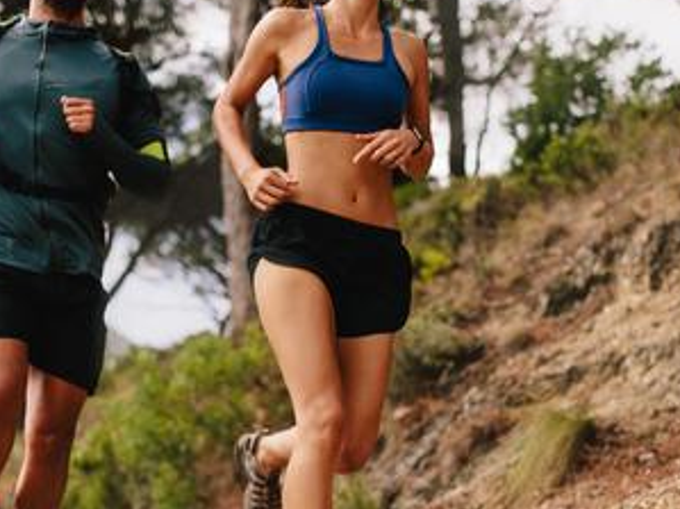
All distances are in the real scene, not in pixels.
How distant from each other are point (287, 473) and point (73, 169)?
1.40m

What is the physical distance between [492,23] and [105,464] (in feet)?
37.7

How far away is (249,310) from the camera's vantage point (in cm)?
1183

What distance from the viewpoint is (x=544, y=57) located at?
13.6 m

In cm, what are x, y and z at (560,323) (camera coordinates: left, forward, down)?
(-141, 788, 45)

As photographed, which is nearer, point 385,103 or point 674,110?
point 385,103

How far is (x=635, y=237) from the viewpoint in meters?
7.97

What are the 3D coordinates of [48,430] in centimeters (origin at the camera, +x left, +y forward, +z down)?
(101, 417, 61)

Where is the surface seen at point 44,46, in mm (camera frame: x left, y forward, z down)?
(1028, 4281, -721)

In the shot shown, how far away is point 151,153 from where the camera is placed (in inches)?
169

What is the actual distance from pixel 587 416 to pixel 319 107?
9.84 ft

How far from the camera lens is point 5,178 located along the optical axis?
4.10 m

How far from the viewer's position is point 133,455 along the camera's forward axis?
30.9 feet

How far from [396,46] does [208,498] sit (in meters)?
6.12

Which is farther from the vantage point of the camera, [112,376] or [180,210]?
[180,210]

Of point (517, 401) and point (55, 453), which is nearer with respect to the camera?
point (55, 453)

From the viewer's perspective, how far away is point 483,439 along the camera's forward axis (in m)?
6.79

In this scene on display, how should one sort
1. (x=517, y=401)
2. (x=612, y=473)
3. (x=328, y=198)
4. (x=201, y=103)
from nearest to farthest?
(x=328, y=198)
(x=612, y=473)
(x=517, y=401)
(x=201, y=103)

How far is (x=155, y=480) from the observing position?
361 inches

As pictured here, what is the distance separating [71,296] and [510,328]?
4.68 meters

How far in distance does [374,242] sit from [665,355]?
10.9 ft

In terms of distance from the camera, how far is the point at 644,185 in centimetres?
930

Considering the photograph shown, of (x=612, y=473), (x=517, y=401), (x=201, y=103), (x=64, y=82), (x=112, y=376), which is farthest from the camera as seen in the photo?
(x=201, y=103)
